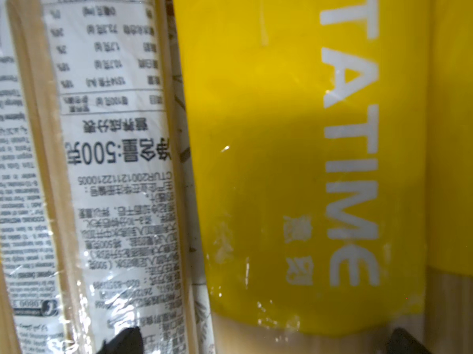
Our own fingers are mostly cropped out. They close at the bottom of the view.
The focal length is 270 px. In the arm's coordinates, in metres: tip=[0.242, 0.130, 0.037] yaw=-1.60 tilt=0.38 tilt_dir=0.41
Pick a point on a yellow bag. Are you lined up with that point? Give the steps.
Yellow bag: at (293, 166)
Going straight down, the gripper lands at: (263, 335)
Error right in the picture ≈ 0.010 m
Error up in the picture ≈ 0.058 m
Picture right, in the arm's axes = (cos(yaw), sin(yaw)) = (cos(-1.60), sin(-1.60)) = (-0.029, -1.000)
Picture up, in the arm's axes = (-sin(yaw), cos(yaw)) = (1.000, -0.029)
Move = error right × picture right + error up × picture up = 0.010 × (-0.029, -1.000) + 0.058 × (1.000, -0.029) = (0.058, -0.012) m
New position = tip + move = (0.242, 0.130) + (0.058, -0.012) = (0.300, 0.118) m
Length of the move = √(0.058² + (-0.012)²) = 0.059 m
Lined up (within 0.02 m)? 0.059 ≥ 0.02, so no
